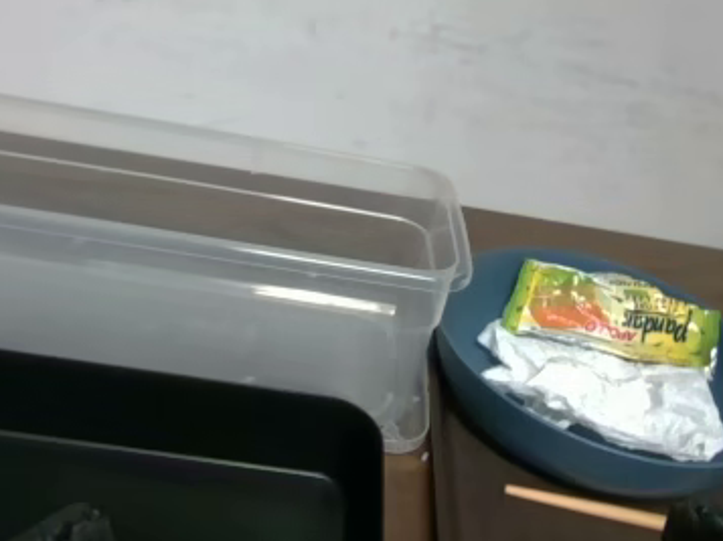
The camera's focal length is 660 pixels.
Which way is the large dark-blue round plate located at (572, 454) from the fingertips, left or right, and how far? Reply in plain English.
The left/right displacement of the large dark-blue round plate located at (572, 454) relative to the tool tip is 3 inches to the right.
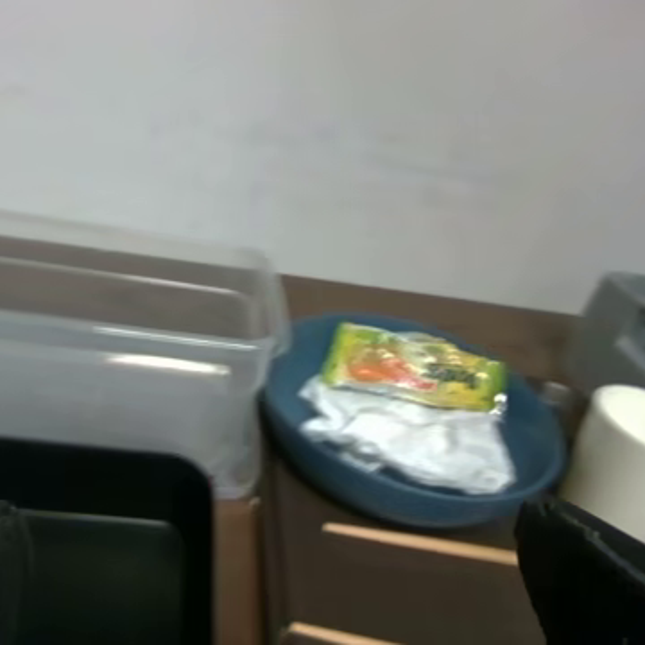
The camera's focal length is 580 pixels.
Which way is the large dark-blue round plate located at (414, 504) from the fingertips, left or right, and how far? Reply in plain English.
The left/right displacement of the large dark-blue round plate located at (414, 504) relative to the tool tip is 3 inches to the right.
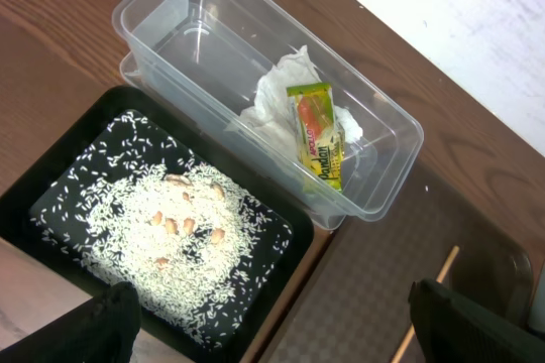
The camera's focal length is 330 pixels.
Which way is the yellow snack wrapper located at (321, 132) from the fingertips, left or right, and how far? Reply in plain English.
The left/right displacement of the yellow snack wrapper located at (321, 132) relative to the tool tip is 2 inches to the right.
